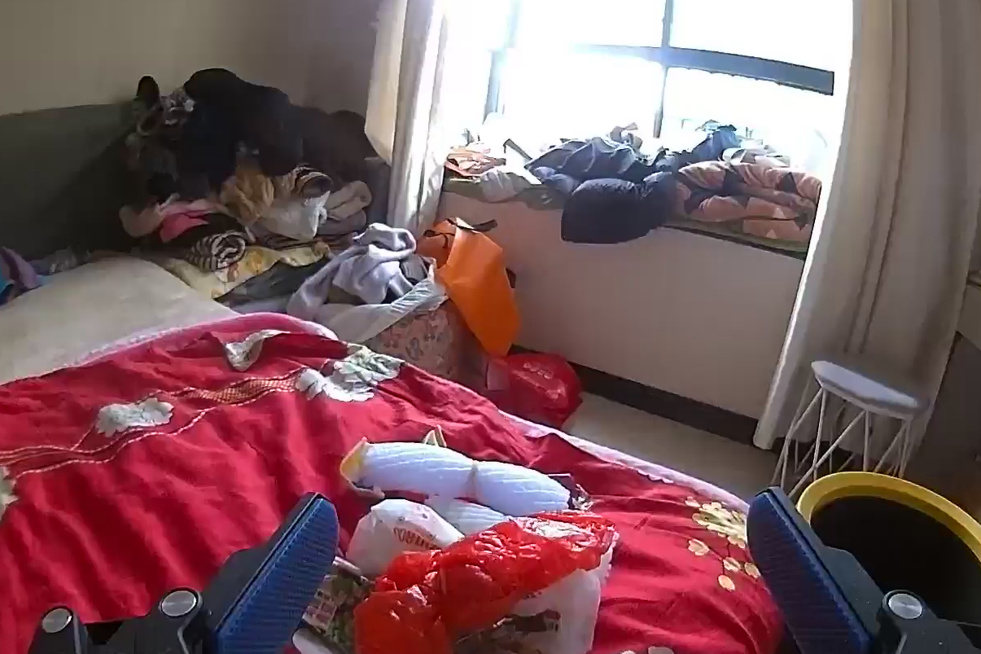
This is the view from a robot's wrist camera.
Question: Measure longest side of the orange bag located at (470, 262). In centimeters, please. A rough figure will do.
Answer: about 48 cm

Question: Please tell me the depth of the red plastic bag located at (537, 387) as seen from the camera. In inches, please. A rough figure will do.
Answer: about 63 in

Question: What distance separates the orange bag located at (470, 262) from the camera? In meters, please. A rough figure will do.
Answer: about 1.58 m

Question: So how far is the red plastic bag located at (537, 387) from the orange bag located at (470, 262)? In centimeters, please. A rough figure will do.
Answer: about 45 cm

